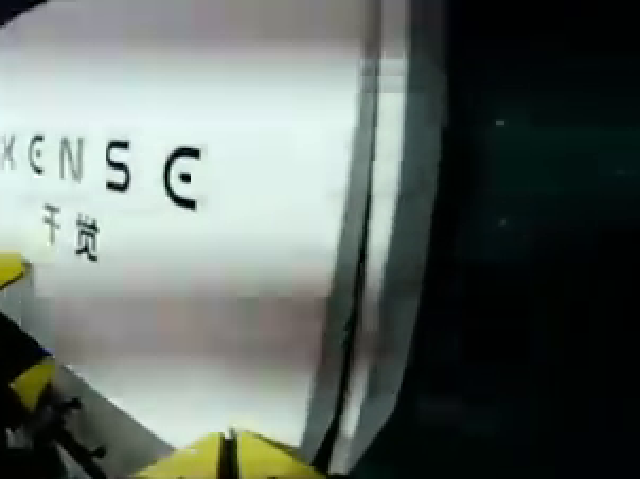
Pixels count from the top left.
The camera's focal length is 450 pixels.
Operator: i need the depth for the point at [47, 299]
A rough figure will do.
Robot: 15cm.
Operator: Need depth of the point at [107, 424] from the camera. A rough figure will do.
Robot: 213cm.
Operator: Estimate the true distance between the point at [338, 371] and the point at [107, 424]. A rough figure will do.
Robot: 255cm.
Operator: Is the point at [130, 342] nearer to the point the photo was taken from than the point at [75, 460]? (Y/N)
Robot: Y.
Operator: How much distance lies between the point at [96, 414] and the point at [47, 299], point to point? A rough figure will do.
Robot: 252cm.
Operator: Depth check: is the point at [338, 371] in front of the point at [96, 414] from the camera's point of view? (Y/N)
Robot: Y.
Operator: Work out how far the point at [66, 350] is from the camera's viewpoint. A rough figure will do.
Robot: 15cm.
